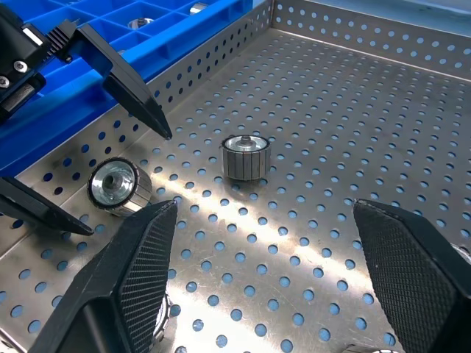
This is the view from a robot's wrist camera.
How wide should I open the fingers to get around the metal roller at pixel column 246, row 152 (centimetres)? Looks like 3.7 centimetres.
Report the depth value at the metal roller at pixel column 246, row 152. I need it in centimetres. Around 20.9 centimetres.
